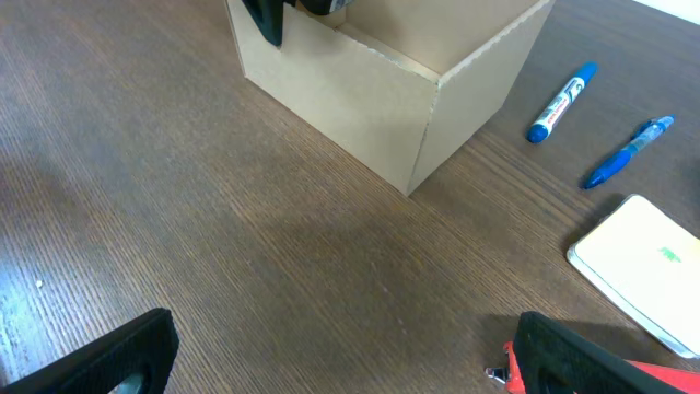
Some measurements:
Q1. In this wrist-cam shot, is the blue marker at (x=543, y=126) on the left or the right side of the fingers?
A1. Right

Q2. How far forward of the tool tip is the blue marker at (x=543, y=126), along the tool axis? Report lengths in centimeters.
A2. About 22 centimeters

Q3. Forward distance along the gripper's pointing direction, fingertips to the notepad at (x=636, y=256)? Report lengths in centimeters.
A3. About 12 centimeters

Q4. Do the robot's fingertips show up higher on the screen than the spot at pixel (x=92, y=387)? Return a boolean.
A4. True

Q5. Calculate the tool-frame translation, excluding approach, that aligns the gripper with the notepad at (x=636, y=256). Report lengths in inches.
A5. 7 inches to the right, then 2 inches down

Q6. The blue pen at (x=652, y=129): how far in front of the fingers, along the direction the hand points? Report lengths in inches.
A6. About 9 inches

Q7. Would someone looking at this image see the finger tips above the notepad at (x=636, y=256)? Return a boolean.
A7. False

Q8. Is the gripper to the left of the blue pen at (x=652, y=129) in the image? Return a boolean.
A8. True

